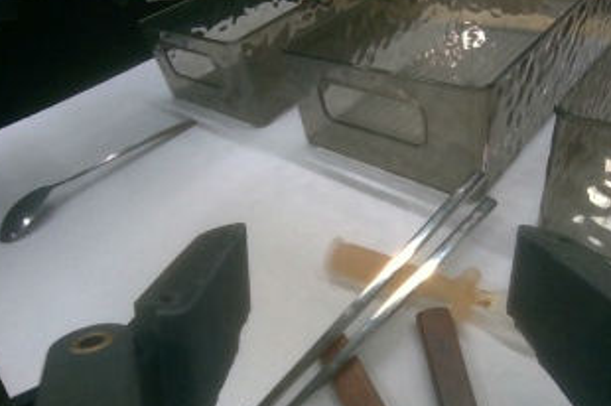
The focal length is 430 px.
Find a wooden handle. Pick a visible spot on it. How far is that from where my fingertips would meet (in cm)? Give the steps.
Where the fingertips would meet: pixel (374, 248), depth ≈ 11.2 cm
Wooden handle: pixel (440, 343), depth ≈ 19.0 cm
Forward = object depth - fingertip depth = 19.0 - 11.2 = 7.8 cm
Right of the fingertips ≈ 3.5 cm
Down from the fingertips ≈ 4.7 cm
Distance = sqrt(forward^2 + right^2 + down^2) = sqrt(7.8^2 + 3.5^2 + 4.7^2) = 9.8 cm
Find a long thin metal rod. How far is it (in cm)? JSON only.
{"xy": [475, 178], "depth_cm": 23.8}
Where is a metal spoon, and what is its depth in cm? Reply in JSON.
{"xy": [20, 217], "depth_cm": 31.9}
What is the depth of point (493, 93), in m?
0.217
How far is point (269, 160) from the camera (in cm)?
33.5
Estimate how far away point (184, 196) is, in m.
0.320
